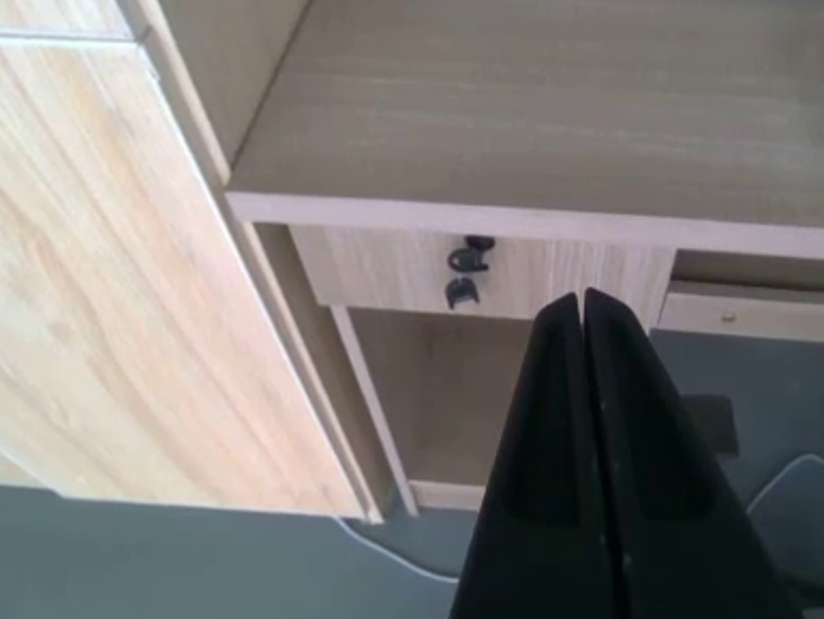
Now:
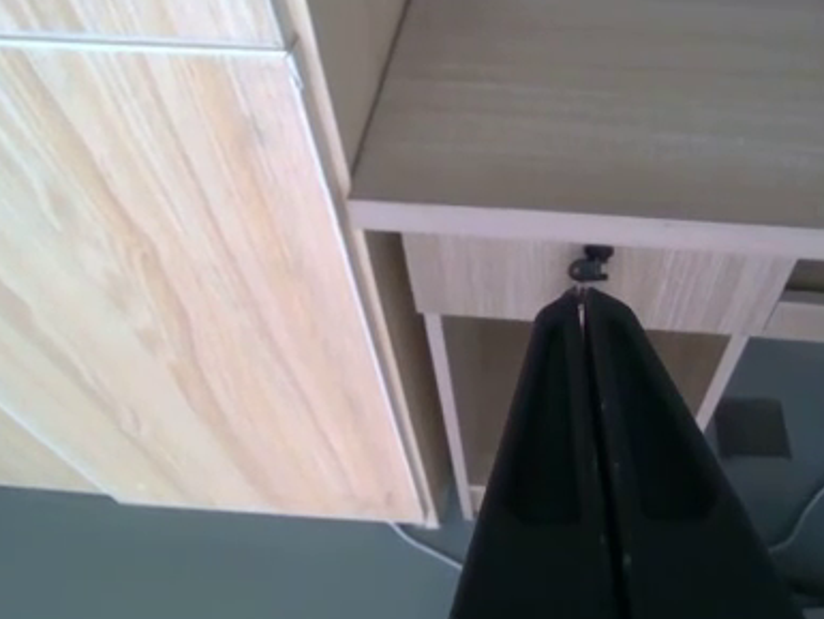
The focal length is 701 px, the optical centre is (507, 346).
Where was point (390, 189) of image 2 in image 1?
[269, 180]
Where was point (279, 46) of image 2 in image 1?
[129, 37]
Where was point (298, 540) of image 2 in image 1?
[244, 535]
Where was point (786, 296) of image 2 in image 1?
[675, 287]
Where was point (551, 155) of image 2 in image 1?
[432, 146]
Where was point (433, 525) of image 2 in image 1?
[377, 521]
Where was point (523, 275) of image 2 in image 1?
[413, 266]
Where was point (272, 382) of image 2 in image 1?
[188, 374]
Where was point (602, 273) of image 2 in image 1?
[483, 263]
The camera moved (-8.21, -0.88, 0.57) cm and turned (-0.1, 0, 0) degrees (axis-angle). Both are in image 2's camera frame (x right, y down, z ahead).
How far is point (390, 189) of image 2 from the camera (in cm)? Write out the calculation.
Same point in image 1: (269, 180)
Lens distortion: small
With the camera's turn undone = (269, 180) rotated by (0.1, 0, 0) degrees = (269, 179)
Shift in x = 269 - 390 = -121 px
Pixels from centre = 269 - 507 = -238 px
Depth = (focal length * move right - pixels from centre * move ahead) / shift = (701 * (-8.21) - (-238) * 0.57) / (-121) = (-5755.21 - (-135.66)) / (-121) = -5619.55 / (-121) = 46.4 cm
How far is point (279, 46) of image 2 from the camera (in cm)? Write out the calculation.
Same point in image 1: (129, 37)
Lens distortion: small
With the camera's turn undone = (129, 37) rotated by (0.1, 0, 0) degrees = (129, 36)
Shift in x = 129 - 279 = -150 px
Pixels from centre = 129 - 507 = -378 px
Depth = (focal length * move right - pixels from centre * move ahead) / shift = (701 * (-8.21) - (-378) * 0.57) / (-150) = (-5755.21 - (-215.46)) / (-150) = -5539.75 / (-150) = 36.9 cm
